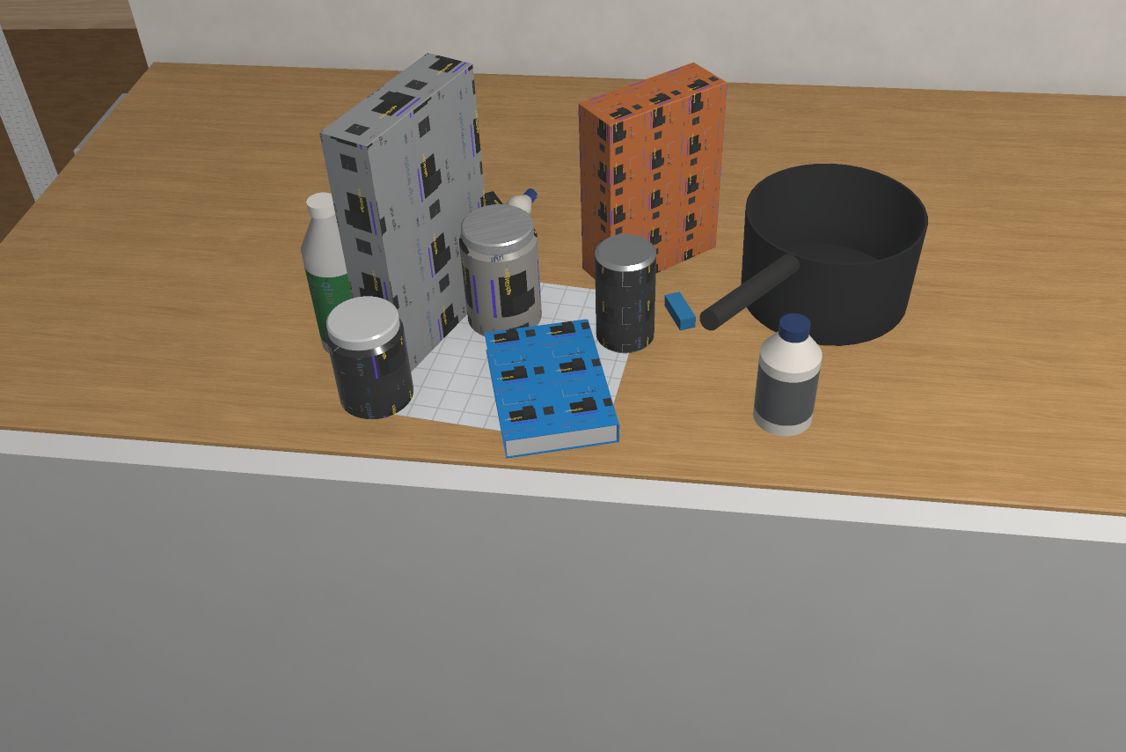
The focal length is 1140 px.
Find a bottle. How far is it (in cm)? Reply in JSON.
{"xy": [787, 378], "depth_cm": 112.5}
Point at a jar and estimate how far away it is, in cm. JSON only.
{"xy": [500, 269], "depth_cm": 123.1}
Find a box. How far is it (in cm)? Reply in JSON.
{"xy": [409, 194], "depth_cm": 115.4}
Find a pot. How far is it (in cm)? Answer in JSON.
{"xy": [829, 232], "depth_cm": 140.5}
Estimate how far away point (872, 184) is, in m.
1.341
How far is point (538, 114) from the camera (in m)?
1.684
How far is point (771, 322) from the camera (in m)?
1.297
